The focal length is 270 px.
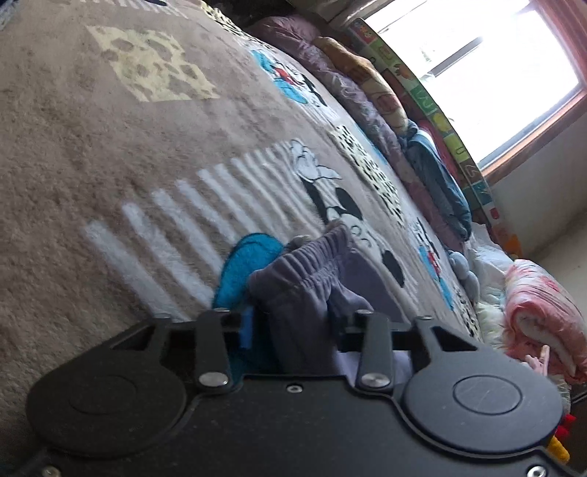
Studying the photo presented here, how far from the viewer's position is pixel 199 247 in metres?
0.139

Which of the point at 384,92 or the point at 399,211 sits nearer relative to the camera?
the point at 399,211

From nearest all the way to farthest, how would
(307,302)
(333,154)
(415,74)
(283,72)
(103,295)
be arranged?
(103,295) → (307,302) → (333,154) → (283,72) → (415,74)

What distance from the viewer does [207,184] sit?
17.1 cm

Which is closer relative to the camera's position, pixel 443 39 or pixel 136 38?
pixel 136 38

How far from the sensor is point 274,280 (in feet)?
0.432

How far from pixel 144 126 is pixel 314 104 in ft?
1.732

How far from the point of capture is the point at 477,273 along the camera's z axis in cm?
107.6

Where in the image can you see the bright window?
[488, 55]

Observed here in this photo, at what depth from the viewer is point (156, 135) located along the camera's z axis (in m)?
0.157

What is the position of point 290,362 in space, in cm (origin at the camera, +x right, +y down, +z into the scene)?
(-0.2, 6.1, 12.2)

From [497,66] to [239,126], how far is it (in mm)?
1815

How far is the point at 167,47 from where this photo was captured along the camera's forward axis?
0.756 ft

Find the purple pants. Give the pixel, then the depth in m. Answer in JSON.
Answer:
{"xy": [312, 272], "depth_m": 0.143}

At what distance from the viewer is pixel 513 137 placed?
127.6cm

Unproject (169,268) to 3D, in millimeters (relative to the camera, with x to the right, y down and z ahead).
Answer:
(-59, 15, 118)

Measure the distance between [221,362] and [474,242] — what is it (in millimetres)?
1441

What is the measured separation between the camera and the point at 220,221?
16.2 cm

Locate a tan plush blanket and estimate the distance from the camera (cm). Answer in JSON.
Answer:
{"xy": [92, 147], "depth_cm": 11.2}

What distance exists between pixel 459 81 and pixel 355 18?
0.713m
